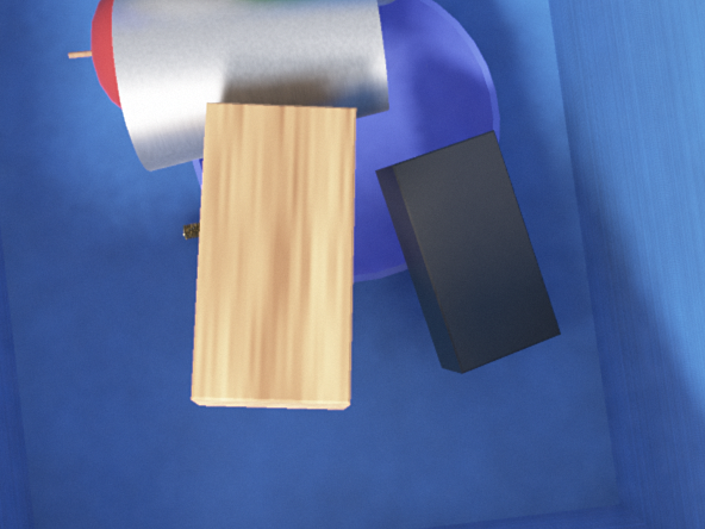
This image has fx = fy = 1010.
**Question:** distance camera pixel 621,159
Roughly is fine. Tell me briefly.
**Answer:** About 0.42 m.

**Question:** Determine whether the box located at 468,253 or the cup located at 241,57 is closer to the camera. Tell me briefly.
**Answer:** The cup is nearer the lens.

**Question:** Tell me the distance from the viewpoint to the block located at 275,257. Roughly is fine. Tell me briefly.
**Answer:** It's roughly 0.32 m from the lens.

